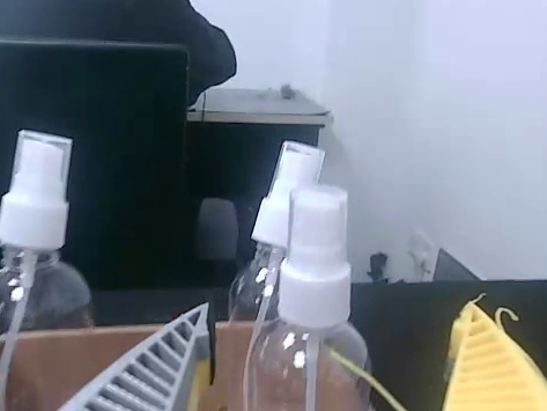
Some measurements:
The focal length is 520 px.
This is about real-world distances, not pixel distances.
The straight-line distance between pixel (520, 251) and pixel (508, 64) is thirty-nine centimetres.
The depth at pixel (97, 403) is nine centimetres.
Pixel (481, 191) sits one hundred twenty centimetres from the camera.
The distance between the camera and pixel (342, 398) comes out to eighteen centimetres.
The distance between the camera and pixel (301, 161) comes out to twenty-two centimetres.
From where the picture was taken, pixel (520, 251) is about one hundred eight centimetres away.
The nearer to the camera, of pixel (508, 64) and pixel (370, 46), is pixel (508, 64).
